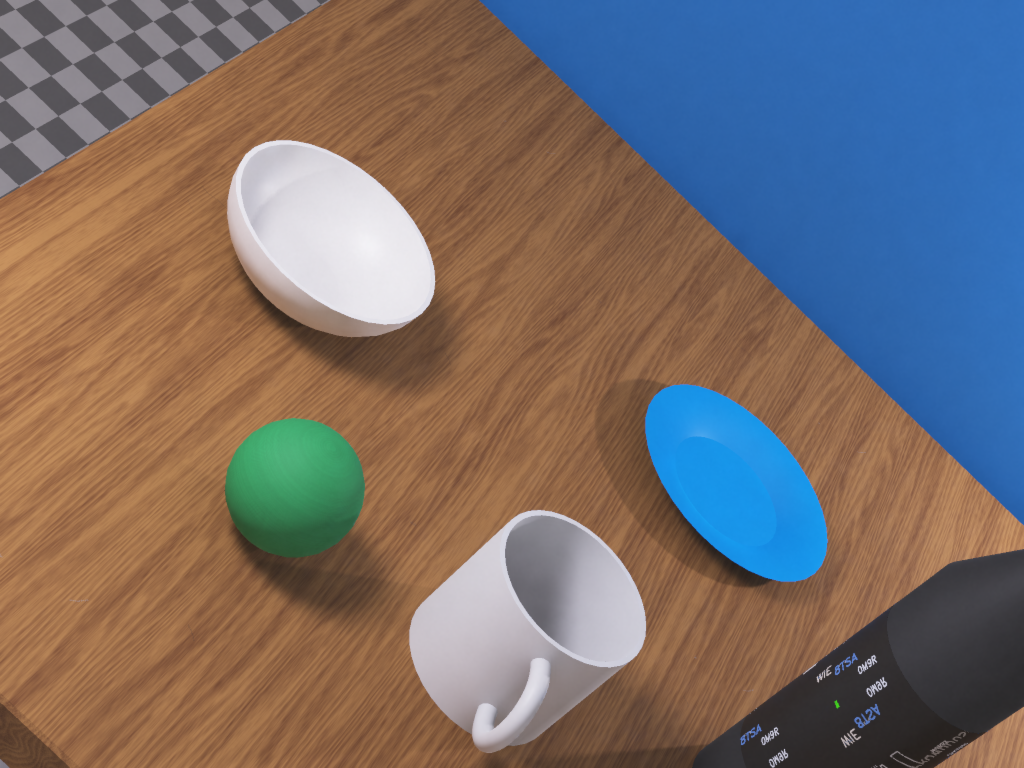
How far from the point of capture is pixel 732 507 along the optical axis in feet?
4.036

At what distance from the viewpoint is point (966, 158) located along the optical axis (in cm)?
138.8

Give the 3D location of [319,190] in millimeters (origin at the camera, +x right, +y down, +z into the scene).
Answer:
(-110, -111, 1134)

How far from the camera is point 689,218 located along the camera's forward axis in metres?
1.436

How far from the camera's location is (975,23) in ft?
4.414

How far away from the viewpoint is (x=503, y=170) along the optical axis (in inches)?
51.84

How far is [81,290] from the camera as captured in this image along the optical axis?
0.994 m

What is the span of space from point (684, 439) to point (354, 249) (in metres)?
0.252

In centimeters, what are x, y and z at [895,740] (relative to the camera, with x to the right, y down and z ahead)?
(18.7, 17.4, 96.7)

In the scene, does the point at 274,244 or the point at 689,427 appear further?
the point at 689,427

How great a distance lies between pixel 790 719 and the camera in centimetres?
100.4

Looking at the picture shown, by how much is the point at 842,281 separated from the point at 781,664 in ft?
1.282

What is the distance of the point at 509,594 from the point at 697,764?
19.1 centimetres

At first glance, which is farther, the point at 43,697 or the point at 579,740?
the point at 579,740

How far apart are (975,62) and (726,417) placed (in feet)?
1.023

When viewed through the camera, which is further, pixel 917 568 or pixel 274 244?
pixel 917 568

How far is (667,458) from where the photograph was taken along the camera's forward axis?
1207 millimetres
